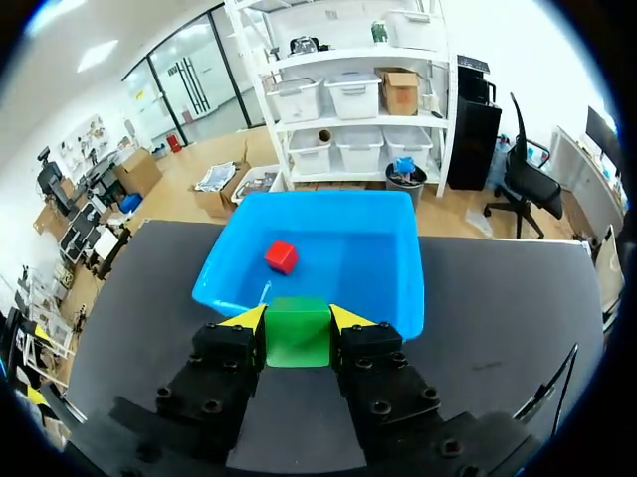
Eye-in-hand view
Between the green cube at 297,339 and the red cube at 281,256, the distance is 0.164 meters.
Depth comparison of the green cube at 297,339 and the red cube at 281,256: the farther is the red cube.
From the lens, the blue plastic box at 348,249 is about 0.274 meters away.
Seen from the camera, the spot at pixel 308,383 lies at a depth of 0.175 meters.
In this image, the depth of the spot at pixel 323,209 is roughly 0.273 meters.
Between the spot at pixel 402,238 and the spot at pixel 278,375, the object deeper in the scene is the spot at pixel 402,238.
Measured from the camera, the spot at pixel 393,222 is 0.258 meters away.
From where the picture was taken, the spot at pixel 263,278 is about 0.273 meters away.
